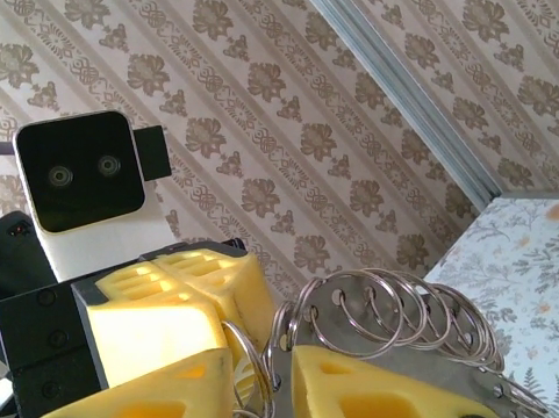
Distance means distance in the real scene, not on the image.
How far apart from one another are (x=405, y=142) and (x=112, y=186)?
2.442ft

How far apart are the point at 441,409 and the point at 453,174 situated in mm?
867

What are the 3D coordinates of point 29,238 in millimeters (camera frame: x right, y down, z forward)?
(-131, 16, 232)

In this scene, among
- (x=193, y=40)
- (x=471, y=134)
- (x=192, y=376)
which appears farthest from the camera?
(x=471, y=134)

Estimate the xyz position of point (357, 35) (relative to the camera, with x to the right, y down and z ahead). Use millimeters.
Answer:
(136, -304, 790)

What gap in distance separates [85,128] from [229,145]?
1.947ft

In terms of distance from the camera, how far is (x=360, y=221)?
82.7 centimetres

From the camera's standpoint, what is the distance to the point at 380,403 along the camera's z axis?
0.239 ft

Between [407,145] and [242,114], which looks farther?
[407,145]

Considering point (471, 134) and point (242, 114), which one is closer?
point (242, 114)

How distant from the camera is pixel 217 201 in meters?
0.75

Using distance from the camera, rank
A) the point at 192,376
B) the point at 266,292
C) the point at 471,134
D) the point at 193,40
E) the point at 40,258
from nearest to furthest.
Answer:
the point at 192,376, the point at 266,292, the point at 40,258, the point at 193,40, the point at 471,134

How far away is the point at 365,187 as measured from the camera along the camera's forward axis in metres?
0.83

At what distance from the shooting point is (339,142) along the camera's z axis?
810 mm

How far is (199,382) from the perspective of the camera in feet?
0.24

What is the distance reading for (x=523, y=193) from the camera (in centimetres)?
80.5

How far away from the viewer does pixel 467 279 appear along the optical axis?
2.330 ft

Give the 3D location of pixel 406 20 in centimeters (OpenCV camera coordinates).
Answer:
(20.1, -30.0, 71.8)

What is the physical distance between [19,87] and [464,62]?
676 millimetres

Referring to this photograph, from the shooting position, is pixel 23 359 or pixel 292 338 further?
pixel 23 359

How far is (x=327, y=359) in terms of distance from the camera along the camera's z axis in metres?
0.08

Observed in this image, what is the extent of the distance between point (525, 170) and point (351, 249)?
319 mm

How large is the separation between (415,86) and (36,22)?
63.4 cm
